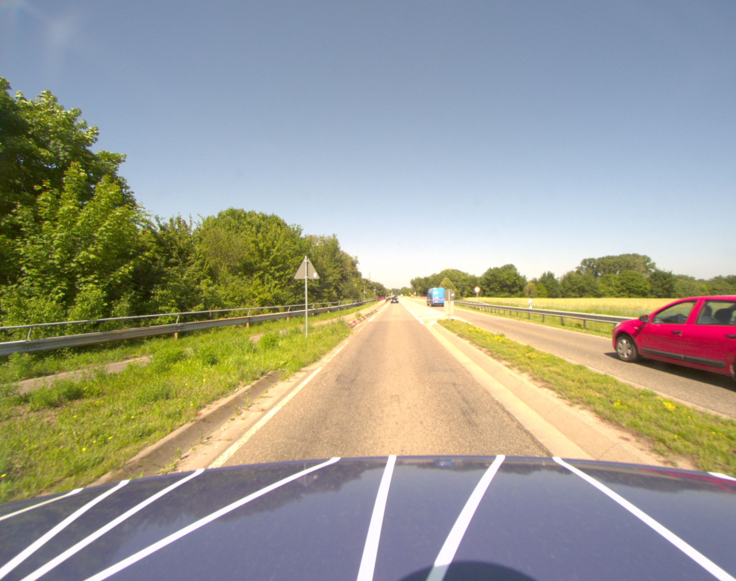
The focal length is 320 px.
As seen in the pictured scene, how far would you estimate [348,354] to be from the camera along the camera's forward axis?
933 centimetres

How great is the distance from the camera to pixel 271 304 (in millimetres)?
21590

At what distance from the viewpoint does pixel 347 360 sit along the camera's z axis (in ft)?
28.1

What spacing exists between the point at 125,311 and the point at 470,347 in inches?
426

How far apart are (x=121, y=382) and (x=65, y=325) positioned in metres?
4.81

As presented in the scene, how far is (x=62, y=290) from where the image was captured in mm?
10278

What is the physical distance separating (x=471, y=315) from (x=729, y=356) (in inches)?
1030

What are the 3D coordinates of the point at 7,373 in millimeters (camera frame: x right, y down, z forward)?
(-8849, 2060, 8660)

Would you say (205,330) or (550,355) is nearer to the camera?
(550,355)

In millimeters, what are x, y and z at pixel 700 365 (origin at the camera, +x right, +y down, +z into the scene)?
(5541, 1238, 4861)

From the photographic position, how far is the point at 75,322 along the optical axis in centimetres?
952

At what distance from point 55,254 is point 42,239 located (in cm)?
55

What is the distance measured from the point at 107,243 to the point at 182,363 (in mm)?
5753

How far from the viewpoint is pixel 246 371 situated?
267 inches

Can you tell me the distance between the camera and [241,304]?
18421 millimetres

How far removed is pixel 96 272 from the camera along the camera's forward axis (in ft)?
38.7

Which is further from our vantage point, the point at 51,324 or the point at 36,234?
the point at 36,234

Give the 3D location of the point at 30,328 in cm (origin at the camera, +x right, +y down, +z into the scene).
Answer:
(-878, 100, 915)

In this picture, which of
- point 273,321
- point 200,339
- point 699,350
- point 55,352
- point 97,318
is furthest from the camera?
point 273,321

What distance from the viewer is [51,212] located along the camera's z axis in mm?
10265

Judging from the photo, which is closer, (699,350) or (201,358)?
(699,350)

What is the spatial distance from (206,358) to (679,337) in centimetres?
924

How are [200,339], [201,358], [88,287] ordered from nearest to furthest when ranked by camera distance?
[201,358], [88,287], [200,339]
